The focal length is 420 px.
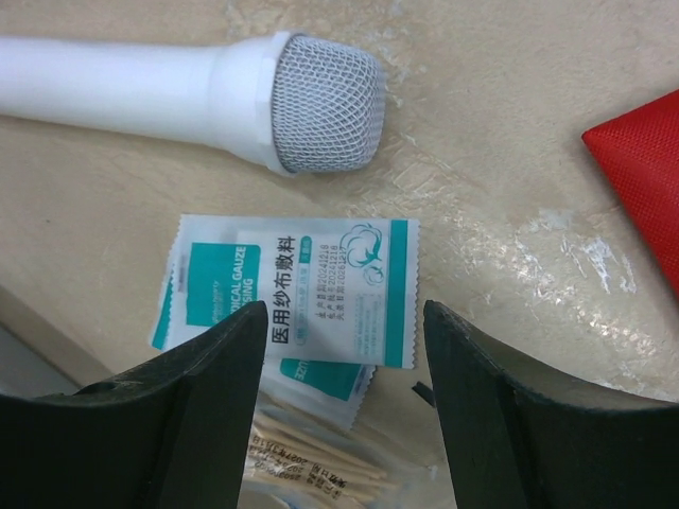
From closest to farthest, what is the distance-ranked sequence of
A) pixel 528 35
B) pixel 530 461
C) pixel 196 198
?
pixel 530 461 < pixel 528 35 < pixel 196 198

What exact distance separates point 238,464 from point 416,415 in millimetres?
82

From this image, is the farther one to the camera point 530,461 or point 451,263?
point 451,263

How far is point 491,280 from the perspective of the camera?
0.534ft

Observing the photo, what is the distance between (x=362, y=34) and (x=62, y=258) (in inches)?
6.72

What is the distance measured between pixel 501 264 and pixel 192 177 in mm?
135

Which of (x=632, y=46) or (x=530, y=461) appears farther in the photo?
(x=632, y=46)

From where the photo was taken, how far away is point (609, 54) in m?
0.15

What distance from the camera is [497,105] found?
0.527ft

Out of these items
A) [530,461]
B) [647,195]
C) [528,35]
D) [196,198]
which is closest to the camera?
[530,461]

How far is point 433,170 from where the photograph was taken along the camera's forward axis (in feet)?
0.54

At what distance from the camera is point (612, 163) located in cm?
14.2

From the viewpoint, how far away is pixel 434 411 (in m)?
0.17

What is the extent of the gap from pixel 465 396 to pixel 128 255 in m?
0.16

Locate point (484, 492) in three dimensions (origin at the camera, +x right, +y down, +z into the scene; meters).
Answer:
(0.028, 0.047, 0.085)

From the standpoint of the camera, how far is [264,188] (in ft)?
0.58

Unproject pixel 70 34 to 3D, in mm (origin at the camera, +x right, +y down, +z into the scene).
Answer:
(-129, -106, 192)

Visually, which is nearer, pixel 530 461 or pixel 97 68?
pixel 530 461

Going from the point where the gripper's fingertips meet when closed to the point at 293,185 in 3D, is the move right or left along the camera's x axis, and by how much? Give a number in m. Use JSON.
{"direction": "left", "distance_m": 0.022}

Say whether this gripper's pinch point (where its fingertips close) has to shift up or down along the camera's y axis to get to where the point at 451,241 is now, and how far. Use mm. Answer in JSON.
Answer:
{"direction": "up", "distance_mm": 26}

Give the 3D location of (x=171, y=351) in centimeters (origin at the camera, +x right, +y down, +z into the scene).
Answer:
(-4.1, 2.1, 9.7)

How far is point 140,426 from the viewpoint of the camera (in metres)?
0.06

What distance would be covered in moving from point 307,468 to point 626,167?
154 mm

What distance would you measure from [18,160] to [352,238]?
0.552 ft

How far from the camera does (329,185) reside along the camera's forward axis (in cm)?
17.3

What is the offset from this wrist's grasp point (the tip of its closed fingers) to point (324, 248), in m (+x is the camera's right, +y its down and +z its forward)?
(-0.008, -0.023, 0.022)

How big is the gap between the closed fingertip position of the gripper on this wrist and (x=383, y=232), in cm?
3.8
